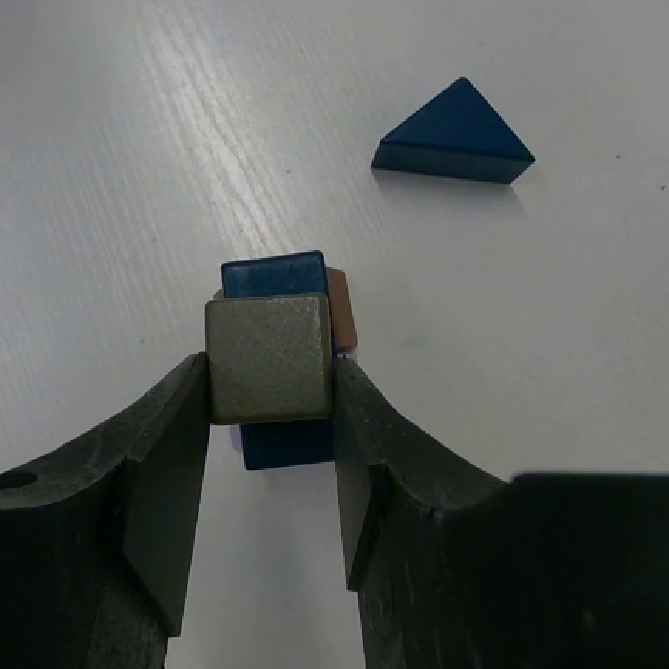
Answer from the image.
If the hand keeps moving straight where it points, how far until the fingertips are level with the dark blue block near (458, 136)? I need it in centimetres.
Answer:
10.2 centimetres from the fingertips.
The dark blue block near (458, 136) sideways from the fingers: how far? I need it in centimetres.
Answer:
That's 6.4 centimetres right.
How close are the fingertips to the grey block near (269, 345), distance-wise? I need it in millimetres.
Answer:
13 millimetres from the fingertips.
